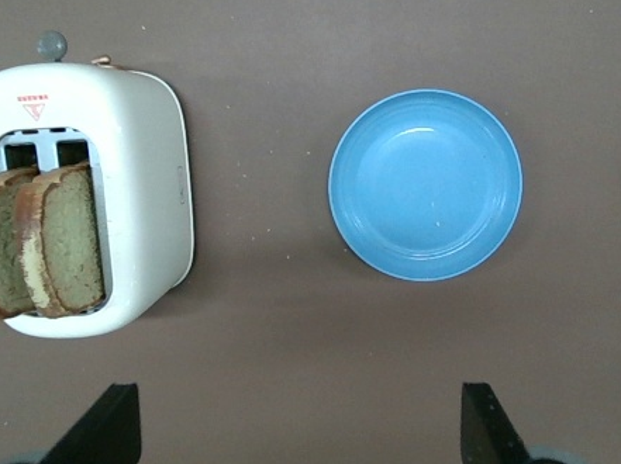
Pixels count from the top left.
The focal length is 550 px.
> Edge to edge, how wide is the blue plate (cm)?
19.9
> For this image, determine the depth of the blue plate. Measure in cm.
57.4
